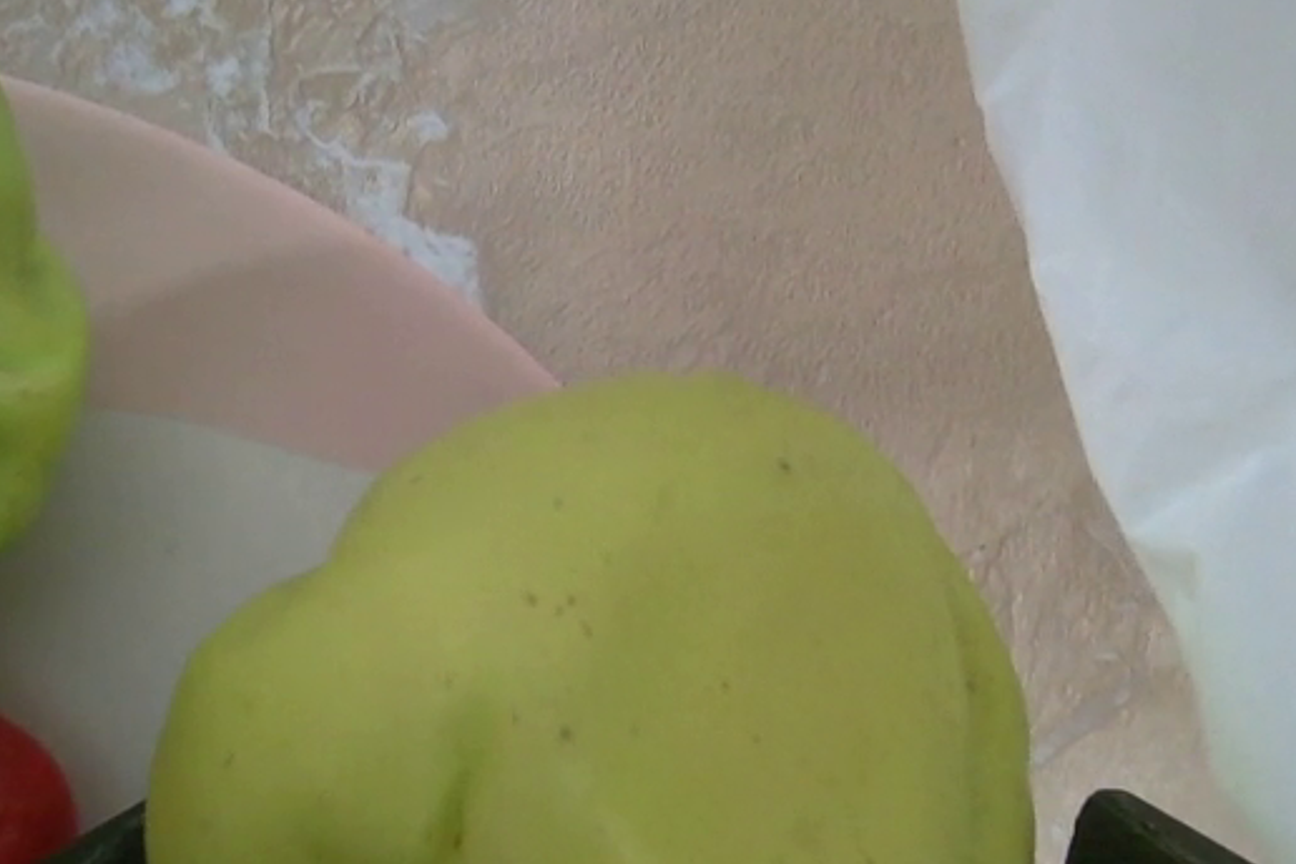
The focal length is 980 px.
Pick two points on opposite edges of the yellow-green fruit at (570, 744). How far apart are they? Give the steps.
Real span ~ 6.7 cm
Edges: (162, 744), (1028, 744)
Apparent span = 1028 - 162 = 866 px
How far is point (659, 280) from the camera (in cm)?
12.7
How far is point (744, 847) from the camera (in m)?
0.06
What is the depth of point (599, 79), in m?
0.13
